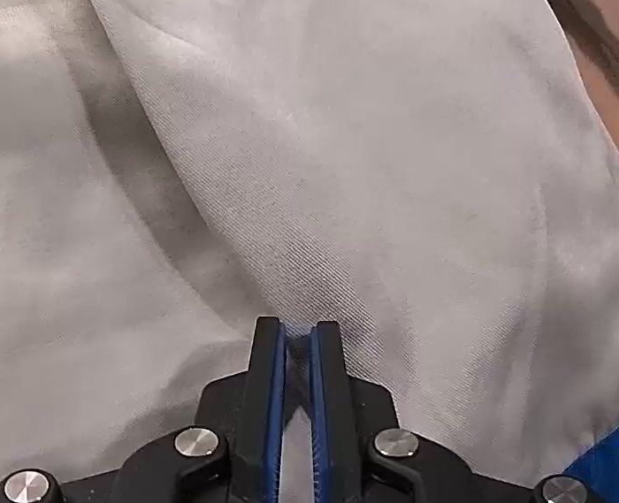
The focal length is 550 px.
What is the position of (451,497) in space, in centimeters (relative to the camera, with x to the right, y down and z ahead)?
(2.0, 3.5, 6.9)

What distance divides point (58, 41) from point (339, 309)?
108 millimetres

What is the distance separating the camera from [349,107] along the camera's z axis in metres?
0.156

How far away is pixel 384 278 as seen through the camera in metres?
0.141

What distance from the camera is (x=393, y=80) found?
163 millimetres

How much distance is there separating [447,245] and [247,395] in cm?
8.4

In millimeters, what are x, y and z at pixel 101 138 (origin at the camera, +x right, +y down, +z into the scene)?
(-55, -29, 134)

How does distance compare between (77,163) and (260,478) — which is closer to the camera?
(260,478)

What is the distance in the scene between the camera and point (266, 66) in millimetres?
150

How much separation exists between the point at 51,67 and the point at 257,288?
84 mm

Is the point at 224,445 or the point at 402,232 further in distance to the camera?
the point at 402,232

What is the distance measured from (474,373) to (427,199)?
0.052m

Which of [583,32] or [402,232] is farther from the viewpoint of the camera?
[583,32]

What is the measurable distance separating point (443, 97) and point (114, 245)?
4.36 inches

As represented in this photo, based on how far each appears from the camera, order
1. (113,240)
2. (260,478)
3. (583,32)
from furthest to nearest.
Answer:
(583,32) → (113,240) → (260,478)

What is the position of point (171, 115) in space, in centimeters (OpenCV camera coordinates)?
(-3.6, -3.5, 13.5)

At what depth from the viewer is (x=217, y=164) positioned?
136mm

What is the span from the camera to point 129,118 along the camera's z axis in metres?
0.137

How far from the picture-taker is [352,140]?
0.151 metres

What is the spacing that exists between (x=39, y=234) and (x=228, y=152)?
0.053 metres

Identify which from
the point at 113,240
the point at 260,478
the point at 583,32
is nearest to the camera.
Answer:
the point at 260,478

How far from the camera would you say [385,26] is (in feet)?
0.552

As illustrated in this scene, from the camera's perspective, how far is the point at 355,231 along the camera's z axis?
141 mm
